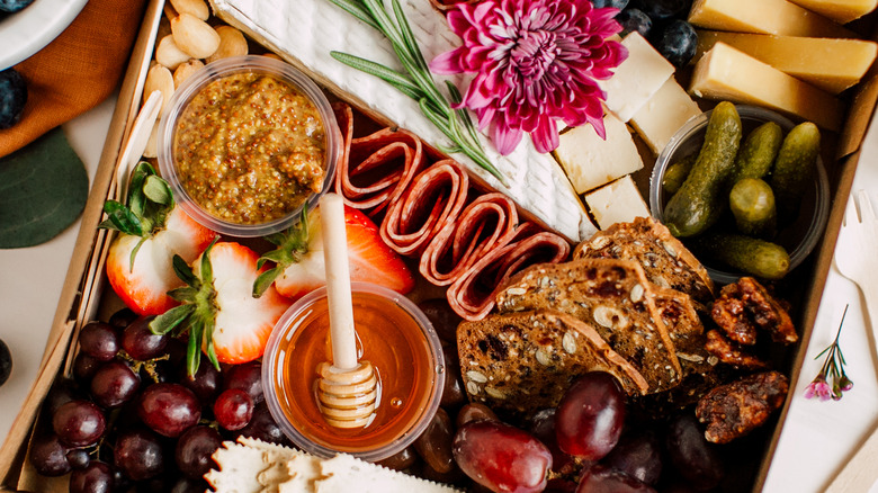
distance camera the folded salami ribbon seen at (440, 215)
No need to be exact.
38 centimeters, roughly.
distance camera the clear plastic cup seen at (377, 346)
No need to be exact.
39 centimeters, roughly.
distance camera the wooden honey dipper
No need to be exact.
36 centimeters, roughly.
distance camera the seeded bread slice seen at (534, 359)
No need to be exact.
38 centimeters, roughly.
distance camera the sliced strawberry seen at (312, 265)
No need to be exact.
38 centimeters, roughly.
